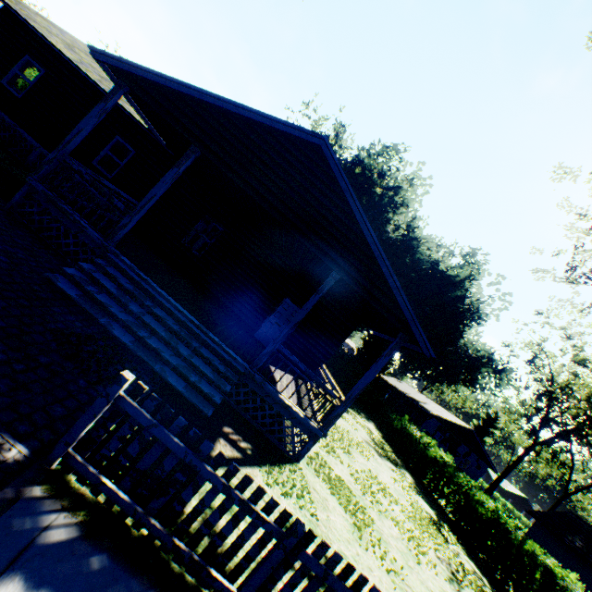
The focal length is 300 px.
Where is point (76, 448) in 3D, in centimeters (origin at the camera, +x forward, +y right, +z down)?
(360, -267, 185)

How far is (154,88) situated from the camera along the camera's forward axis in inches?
305

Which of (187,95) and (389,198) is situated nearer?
(187,95)

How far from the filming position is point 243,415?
7836 mm

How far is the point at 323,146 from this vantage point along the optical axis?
24.3 feet

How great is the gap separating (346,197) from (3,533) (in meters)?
7.60

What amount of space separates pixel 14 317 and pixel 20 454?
2564mm

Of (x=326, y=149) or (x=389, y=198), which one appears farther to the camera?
(x=389, y=198)

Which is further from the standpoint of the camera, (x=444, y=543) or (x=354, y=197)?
(x=444, y=543)

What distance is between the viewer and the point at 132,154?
1261cm

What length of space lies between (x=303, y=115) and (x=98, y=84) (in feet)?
101

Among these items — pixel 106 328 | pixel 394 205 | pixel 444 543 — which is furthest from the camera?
pixel 394 205

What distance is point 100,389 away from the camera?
4.71 m

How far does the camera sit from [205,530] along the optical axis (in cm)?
325

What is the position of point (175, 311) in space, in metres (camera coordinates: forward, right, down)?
(7.50, -3.06, 0.39)

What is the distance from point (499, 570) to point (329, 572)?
15.8 meters

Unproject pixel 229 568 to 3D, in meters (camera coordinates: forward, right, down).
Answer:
(3.78, -0.84, 3.48)

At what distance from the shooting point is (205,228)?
62.7 ft

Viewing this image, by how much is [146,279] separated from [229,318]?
4791 millimetres

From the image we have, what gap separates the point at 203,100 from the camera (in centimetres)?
730

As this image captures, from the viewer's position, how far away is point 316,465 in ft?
28.7

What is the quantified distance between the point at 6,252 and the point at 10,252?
0.13 meters

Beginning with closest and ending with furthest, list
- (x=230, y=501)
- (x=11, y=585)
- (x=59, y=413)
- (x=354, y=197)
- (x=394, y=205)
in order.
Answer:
(x=11, y=585) → (x=230, y=501) → (x=59, y=413) → (x=354, y=197) → (x=394, y=205)
